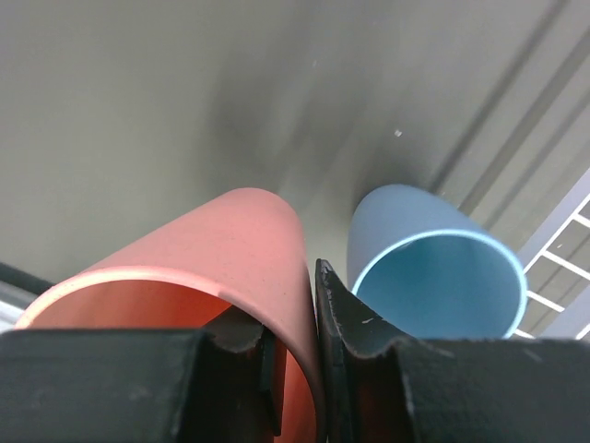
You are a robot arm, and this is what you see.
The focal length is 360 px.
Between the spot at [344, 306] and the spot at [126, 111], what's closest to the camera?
The spot at [344, 306] is closest.
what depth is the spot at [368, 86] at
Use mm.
Estimated at 220 mm.
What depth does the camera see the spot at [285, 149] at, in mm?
Maybe 237 mm.
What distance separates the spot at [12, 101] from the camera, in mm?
It's 232 mm away.
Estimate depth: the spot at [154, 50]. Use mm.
Depth: 216 mm.
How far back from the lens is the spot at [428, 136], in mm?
Estimated at 230 mm.
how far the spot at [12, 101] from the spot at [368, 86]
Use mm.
Just about 230 mm.
